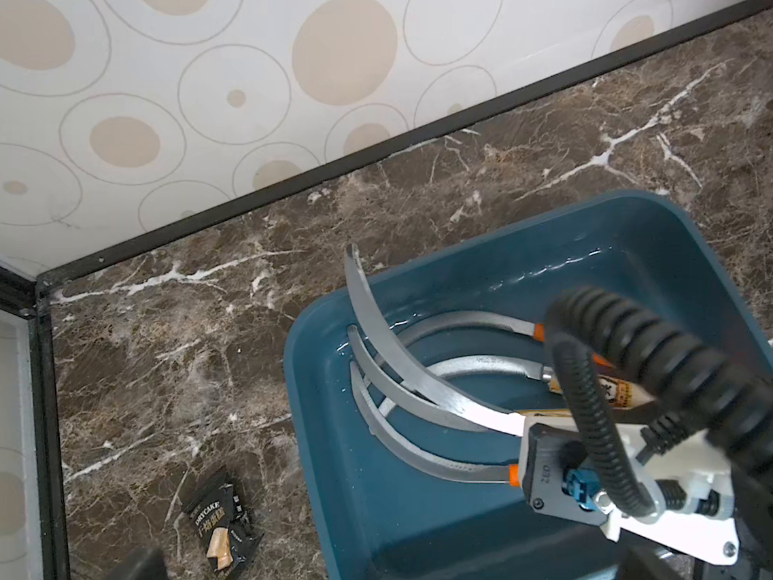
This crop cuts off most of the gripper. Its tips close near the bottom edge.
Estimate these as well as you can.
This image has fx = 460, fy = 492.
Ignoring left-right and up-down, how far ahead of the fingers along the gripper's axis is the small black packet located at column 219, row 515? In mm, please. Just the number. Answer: 209
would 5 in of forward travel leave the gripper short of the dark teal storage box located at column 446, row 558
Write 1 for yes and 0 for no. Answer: 1
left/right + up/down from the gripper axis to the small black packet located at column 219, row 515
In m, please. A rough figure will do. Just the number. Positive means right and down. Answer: (-0.15, 0.23)
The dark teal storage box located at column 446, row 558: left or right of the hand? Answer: right
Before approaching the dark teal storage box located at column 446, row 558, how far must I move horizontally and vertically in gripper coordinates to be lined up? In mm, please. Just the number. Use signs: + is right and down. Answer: (43, 245)
